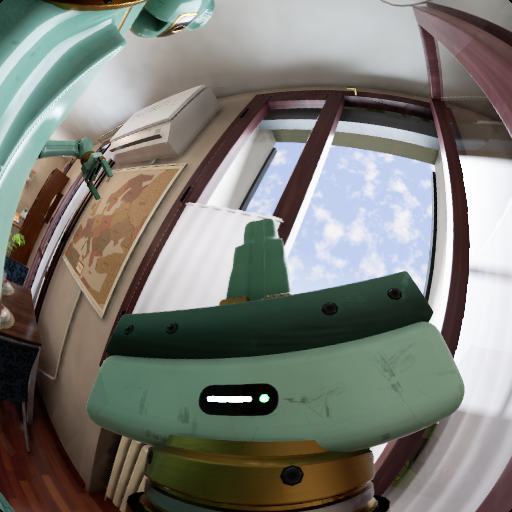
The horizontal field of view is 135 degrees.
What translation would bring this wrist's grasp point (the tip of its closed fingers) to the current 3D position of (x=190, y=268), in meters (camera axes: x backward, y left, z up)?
(-0.510, 0.211, -0.056)

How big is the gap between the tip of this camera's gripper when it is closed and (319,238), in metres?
48.242

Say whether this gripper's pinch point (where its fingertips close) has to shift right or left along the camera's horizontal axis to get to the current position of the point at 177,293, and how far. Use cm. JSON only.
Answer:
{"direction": "left", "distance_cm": 25.0}

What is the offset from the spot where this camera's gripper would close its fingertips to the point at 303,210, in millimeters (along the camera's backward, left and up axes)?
(-494, -141, 123)

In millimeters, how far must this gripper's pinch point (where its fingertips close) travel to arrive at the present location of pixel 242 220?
526

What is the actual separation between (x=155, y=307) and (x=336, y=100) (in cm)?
115.4

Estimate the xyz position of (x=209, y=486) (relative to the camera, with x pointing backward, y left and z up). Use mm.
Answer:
(-21, 8, -39)

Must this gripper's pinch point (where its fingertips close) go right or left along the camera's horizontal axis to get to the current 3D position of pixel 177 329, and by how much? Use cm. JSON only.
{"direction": "left", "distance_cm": 3.0}

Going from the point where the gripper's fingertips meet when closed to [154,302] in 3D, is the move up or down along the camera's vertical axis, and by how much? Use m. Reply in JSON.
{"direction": "down", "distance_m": 0.173}

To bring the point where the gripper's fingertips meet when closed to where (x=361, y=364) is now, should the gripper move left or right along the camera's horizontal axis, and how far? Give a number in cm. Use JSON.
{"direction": "right", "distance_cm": 2.0}

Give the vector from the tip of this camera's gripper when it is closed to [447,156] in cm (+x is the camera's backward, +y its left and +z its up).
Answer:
(-26.5, -56.5, 27.9)

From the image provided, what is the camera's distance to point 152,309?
650 millimetres

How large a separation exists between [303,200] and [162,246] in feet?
1.743

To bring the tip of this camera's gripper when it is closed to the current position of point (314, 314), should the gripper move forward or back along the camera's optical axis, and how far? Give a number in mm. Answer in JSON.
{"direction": "back", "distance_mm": 94}

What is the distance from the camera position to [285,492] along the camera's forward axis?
20 millimetres

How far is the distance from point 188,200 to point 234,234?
12.02 inches

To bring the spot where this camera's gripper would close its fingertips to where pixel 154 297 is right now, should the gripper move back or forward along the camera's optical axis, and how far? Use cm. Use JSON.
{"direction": "forward", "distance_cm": 52.6}

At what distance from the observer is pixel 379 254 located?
39739 millimetres

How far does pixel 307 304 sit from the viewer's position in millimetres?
61

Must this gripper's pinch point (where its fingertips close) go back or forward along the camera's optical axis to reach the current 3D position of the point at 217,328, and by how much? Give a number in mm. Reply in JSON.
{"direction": "back", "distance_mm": 90}
